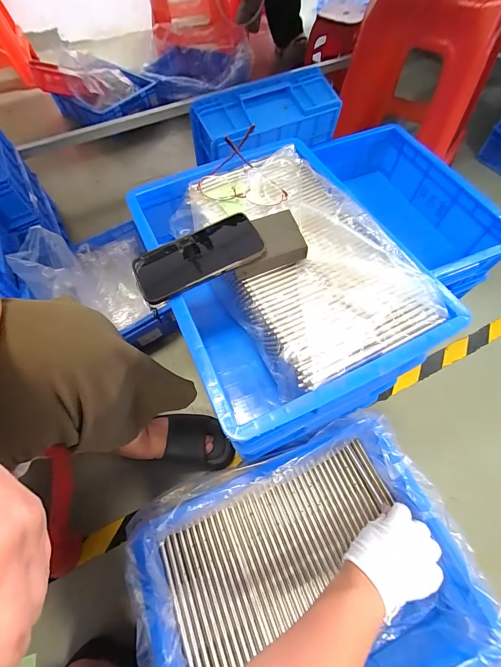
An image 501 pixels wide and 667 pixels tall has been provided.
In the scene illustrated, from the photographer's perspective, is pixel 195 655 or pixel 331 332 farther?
pixel 195 655

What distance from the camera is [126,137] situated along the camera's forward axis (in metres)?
1.160

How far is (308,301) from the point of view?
0.368m

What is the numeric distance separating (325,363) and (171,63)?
1.773 m

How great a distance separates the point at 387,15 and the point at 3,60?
1.478 m

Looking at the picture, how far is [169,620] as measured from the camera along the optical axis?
0.384 meters

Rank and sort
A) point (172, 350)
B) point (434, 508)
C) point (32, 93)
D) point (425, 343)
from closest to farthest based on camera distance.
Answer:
point (425, 343) < point (434, 508) < point (172, 350) < point (32, 93)

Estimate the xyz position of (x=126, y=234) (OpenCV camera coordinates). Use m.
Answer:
(-0.350, -0.281, 0.826)

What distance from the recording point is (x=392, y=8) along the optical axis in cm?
71.4

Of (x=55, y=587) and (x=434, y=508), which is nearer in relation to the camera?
(x=434, y=508)

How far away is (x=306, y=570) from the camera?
0.438 metres

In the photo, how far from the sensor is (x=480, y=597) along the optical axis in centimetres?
37.1

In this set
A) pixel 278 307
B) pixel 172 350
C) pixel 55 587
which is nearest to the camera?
pixel 278 307

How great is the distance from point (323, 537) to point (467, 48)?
3.423 ft

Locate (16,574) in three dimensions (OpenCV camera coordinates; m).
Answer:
(-0.110, 0.113, 0.137)

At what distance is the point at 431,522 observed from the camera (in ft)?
1.330

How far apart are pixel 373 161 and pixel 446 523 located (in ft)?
2.523

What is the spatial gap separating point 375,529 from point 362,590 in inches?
2.98

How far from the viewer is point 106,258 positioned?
0.750 metres

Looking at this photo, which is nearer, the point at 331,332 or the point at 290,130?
the point at 331,332

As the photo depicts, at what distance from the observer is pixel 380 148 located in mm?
708

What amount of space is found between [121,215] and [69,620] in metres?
1.240

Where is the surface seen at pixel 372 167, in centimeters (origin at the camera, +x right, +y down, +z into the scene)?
(31.2, -42.3, 74.3)
